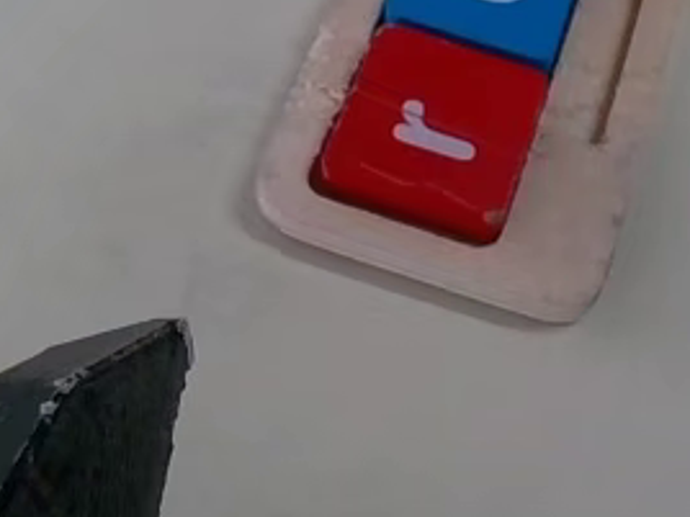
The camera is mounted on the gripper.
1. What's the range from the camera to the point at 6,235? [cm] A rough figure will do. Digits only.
16
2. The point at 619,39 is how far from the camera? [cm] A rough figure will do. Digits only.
18
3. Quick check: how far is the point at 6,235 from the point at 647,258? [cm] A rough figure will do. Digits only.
10
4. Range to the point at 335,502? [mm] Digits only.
144
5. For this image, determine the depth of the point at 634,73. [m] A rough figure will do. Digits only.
0.17
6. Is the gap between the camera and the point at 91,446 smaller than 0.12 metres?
yes
